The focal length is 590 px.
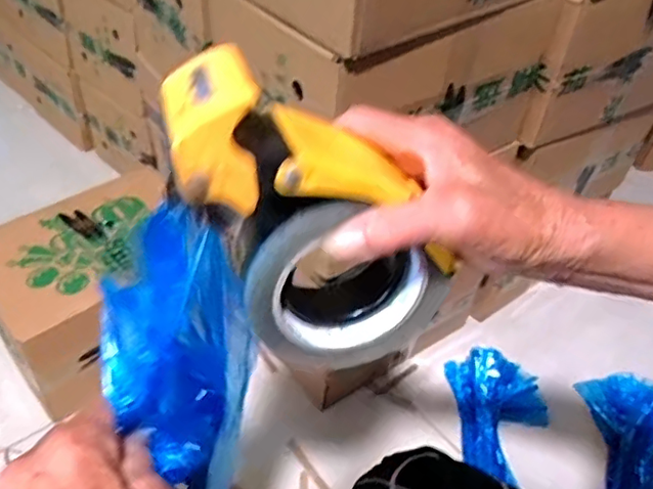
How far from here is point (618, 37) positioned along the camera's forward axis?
0.675 m

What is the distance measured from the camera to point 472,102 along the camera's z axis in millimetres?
608

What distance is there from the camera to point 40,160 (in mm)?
1178

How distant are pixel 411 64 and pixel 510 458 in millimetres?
546

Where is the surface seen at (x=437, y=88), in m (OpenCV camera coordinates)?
(0.107, -0.151, 0.573)

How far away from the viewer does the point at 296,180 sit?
9.87 inches

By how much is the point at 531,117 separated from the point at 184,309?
538 millimetres

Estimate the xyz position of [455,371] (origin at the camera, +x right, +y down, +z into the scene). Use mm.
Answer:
(197, 193, 901)

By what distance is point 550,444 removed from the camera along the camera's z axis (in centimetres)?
82.0

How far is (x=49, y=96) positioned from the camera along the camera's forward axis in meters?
1.201

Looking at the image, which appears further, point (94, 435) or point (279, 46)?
point (279, 46)

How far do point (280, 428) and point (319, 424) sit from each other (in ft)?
0.182

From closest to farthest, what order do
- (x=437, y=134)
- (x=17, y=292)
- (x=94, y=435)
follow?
(x=94, y=435), (x=437, y=134), (x=17, y=292)

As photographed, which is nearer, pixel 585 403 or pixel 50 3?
pixel 585 403

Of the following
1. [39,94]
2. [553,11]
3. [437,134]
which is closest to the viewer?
[437,134]

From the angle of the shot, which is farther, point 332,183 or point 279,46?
point 279,46

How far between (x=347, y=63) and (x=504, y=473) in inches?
23.18

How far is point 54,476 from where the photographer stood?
0.244m

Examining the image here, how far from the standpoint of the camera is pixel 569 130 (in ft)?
2.423

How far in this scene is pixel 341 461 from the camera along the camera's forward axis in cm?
79.5

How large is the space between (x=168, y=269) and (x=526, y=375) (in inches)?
28.12

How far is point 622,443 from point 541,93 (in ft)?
1.656

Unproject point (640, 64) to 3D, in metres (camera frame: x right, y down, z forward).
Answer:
(0.390, -0.223, 0.738)
